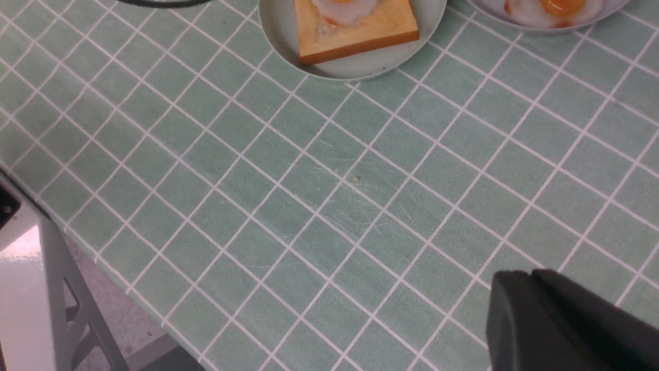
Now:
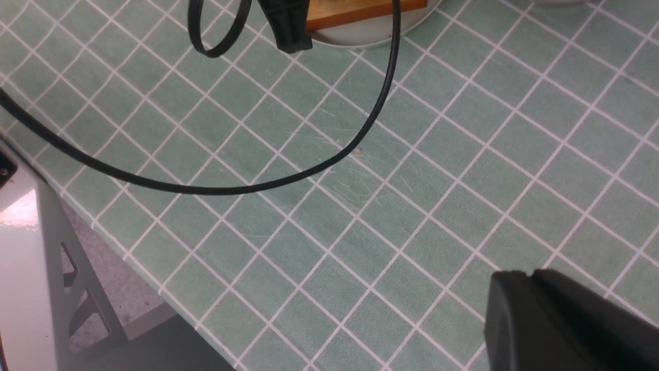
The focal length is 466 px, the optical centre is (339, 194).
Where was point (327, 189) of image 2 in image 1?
[326, 218]
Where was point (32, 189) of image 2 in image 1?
[35, 226]
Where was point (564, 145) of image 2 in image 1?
[558, 170]
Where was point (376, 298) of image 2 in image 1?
[378, 326]
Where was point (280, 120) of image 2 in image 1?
[279, 151]
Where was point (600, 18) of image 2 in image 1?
[587, 46]
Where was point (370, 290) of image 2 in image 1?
[372, 319]
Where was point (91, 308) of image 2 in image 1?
[93, 342]
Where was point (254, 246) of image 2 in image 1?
[256, 276]
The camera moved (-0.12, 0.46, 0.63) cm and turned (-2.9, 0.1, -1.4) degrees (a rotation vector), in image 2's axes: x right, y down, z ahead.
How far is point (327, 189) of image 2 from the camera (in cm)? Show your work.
In image 1: (326, 218)
Lens distortion: small
Corrected for the turn = (326, 218) rotated by (2.9, -0.1, 1.4) degrees = (325, 194)
Shift in y = 194 - 189 = 5 px, too small to triangulate
Depth by eye ≈ 42.5 cm
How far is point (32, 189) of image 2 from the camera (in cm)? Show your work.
In image 1: (35, 226)
Lens distortion: small
Corrected for the turn = (35, 226) rotated by (2.9, -0.1, 1.4) degrees = (34, 195)
Shift in y = 195 - 189 = 6 px, too small to triangulate
Depth by eye ≈ 47.5 cm
